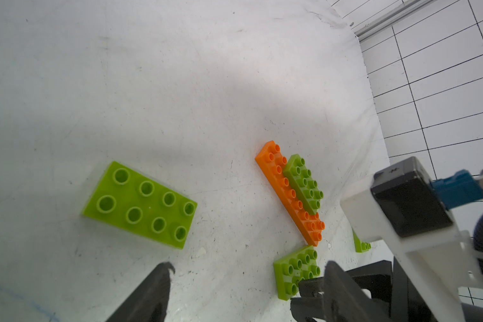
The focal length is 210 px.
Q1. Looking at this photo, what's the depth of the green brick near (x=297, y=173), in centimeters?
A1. ~23.8cm.

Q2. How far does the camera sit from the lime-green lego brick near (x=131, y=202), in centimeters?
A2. ~12.9cm.

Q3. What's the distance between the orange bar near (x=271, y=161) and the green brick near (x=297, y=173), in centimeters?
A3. ~3.2cm.

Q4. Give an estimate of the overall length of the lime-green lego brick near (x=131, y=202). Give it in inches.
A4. ~2.5in.

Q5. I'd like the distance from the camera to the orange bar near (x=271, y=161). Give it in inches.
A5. ~9.2in.

